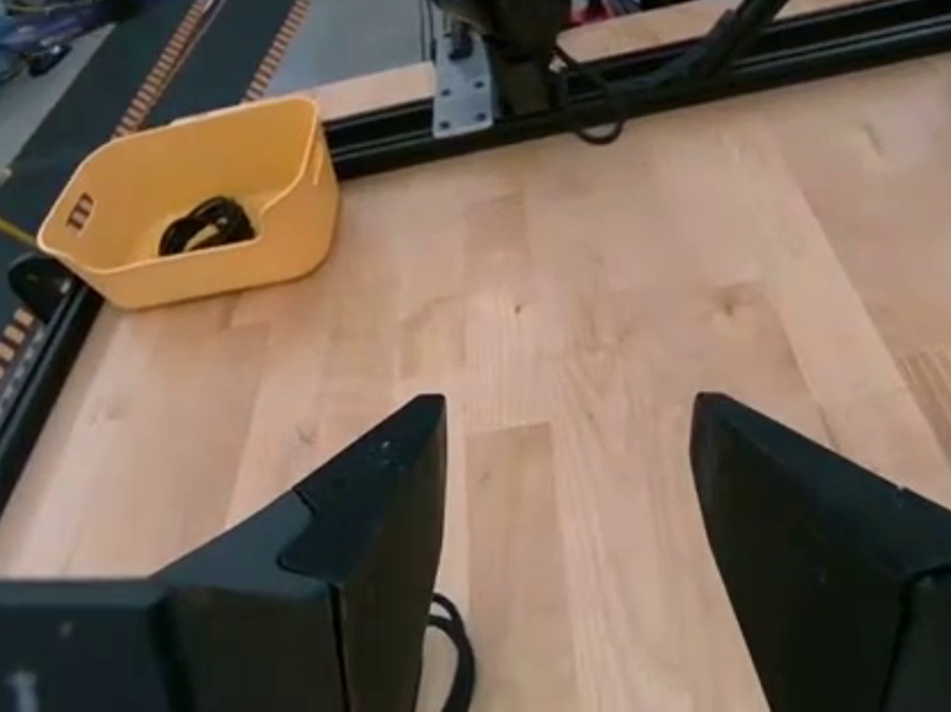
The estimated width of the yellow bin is 214 mm.
